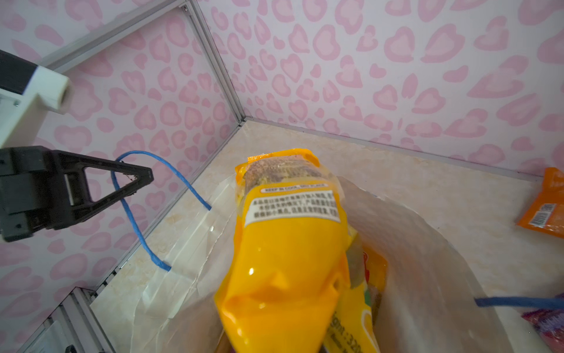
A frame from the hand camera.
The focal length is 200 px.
**How far does the camera sit from pixel (503, 174)? Say it as you would aloud.**
Eighteen inches.

**How far back from pixel (494, 27) is pixel (501, 178) along the optical axis? Say it as you would aloud.**
Four inches.

**What's nearer the camera in this picture, pixel (369, 118) or pixel (233, 86)?**
Pixel (369, 118).

**Where along the depth axis is pixel (223, 46), counting from the camera? Say it as you would aloud.**
Twenty-five inches.

